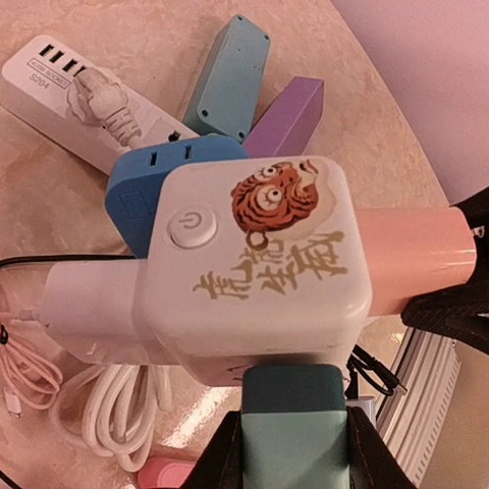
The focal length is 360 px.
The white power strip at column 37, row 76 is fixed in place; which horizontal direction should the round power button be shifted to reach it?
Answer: left
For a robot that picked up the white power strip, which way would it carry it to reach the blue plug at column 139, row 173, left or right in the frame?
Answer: right
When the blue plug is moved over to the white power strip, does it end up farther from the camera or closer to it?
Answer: farther
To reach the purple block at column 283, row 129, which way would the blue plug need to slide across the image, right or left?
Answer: right
